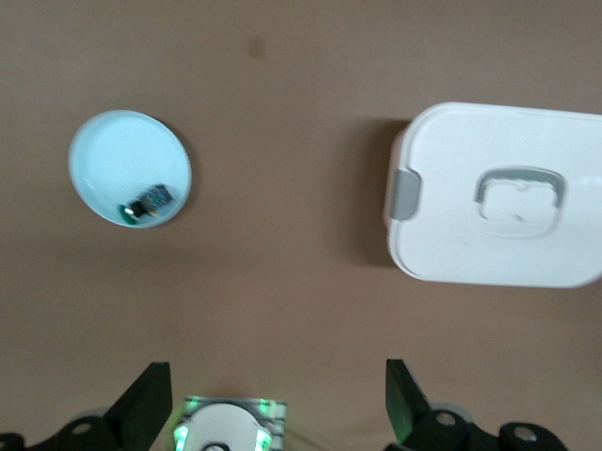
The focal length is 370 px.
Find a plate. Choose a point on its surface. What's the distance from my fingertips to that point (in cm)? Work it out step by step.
Where the fingertips would meet: pixel (281, 367), depth ≈ 16.4 cm
Plate: pixel (124, 152), depth ≈ 58.5 cm
Forward = object depth - fingertip depth = 58.5 - 16.4 = 42.1 cm
Right of the fingertips ≈ -27.9 cm
Down from the fingertips ≈ -18.6 cm
Straight-line distance = √(forward² + right² + down²) = √(42.1² + (-27.9)² + (-18.6)²) = 53.8 cm
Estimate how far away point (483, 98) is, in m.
0.591
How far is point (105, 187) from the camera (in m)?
0.597
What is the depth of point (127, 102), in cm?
56.9
